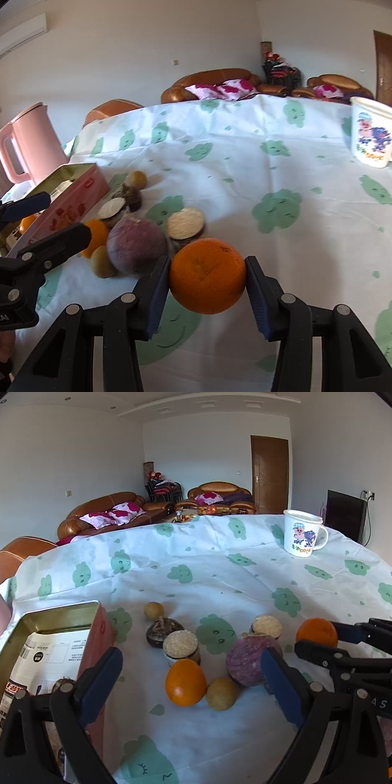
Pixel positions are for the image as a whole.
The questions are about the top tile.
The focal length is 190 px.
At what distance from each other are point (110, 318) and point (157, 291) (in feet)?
0.087

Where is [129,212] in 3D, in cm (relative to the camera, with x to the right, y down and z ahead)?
(-7.1, 1.6, 19.9)

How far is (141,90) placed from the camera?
2.351 meters

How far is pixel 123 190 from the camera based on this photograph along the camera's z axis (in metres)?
0.222

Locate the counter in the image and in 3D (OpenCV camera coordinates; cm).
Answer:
(314, 246), at (9.8, 4.0, 13.6)

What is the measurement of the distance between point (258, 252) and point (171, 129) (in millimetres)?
336

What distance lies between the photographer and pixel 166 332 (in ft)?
0.354

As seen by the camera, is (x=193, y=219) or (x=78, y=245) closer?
(x=78, y=245)

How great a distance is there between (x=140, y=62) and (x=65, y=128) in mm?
1318

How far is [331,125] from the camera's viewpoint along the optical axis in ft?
0.939

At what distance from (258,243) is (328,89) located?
3.593 metres

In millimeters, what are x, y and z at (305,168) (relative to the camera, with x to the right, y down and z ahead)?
(144, -38, 226)

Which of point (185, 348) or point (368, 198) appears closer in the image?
point (185, 348)

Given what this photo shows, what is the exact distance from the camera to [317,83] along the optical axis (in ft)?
8.758

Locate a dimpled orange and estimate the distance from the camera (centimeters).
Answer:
(207, 275), 9.2 centimeters

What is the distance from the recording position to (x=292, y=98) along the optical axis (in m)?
0.330

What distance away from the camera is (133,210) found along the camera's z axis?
0.728ft

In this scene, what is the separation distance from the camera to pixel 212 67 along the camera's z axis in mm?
2855

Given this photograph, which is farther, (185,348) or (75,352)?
(185,348)
